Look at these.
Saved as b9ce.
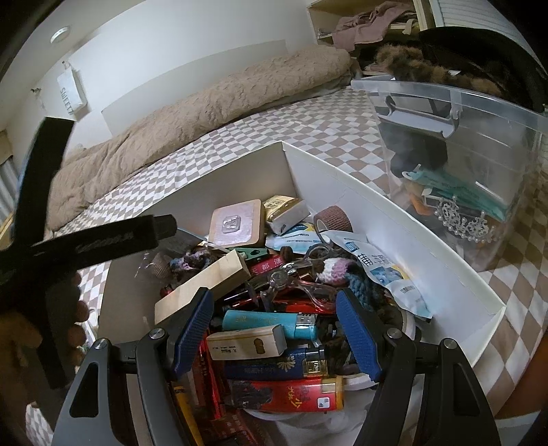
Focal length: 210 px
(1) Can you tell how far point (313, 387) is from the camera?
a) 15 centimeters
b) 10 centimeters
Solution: b) 10 centimeters
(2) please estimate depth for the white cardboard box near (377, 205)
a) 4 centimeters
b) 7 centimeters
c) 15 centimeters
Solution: c) 15 centimeters
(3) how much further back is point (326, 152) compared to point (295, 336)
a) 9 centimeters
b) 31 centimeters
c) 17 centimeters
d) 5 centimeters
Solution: b) 31 centimeters
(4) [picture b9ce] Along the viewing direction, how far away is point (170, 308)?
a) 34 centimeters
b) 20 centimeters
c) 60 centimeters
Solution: b) 20 centimeters
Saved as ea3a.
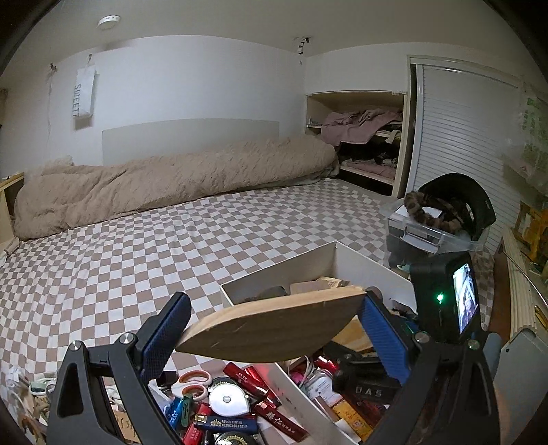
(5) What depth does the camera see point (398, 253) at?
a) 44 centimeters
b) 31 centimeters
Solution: a) 44 centimeters
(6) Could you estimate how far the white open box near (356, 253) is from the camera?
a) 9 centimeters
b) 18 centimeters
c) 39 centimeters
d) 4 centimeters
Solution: c) 39 centimeters
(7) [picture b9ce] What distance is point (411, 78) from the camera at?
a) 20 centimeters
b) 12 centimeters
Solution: b) 12 centimeters
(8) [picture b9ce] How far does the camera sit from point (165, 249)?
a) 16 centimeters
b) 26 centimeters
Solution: b) 26 centimeters
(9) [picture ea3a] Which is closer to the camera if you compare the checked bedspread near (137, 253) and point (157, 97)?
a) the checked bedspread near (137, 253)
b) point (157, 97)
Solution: a) the checked bedspread near (137, 253)
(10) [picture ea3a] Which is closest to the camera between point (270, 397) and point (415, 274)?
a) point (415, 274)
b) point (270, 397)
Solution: a) point (415, 274)
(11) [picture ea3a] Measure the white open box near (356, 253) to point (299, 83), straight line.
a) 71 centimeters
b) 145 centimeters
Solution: b) 145 centimeters
